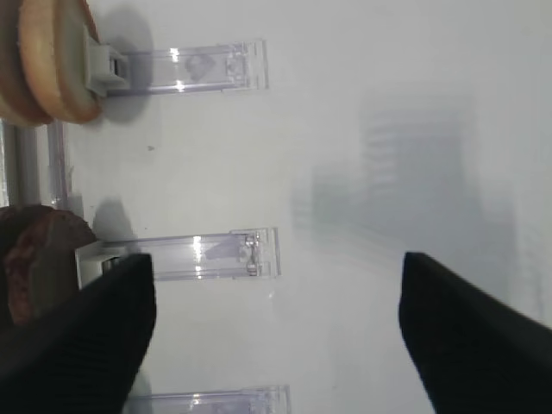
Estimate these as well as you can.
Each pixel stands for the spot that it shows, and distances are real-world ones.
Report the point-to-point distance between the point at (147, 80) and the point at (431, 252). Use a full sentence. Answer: Measured in 3D, the distance from the point at (147, 80) to the point at (431, 252) is 258 millimeters.
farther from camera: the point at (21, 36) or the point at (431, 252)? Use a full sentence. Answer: Of the point at (21, 36) and the point at (431, 252), the more distant from the viewpoint is the point at (431, 252).
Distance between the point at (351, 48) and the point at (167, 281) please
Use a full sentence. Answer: A string stretched from the point at (351, 48) to the point at (167, 281) would measure 231 millimeters.
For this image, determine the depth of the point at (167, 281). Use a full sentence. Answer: The picture puts the point at (167, 281) at a depth of 337 millimeters.
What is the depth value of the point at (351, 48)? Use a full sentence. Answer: From where the picture was taken, the point at (351, 48) is about 322 millimeters away.
